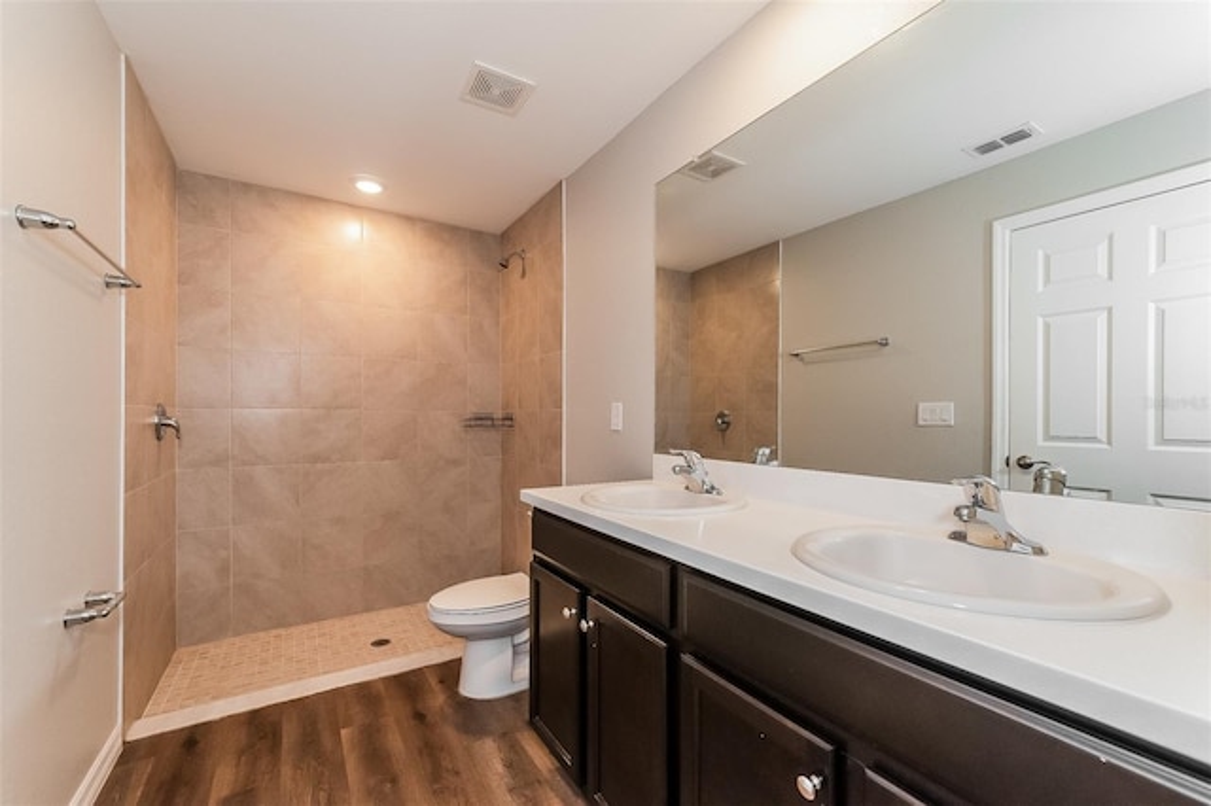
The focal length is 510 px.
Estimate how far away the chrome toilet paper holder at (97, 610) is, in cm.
134.0
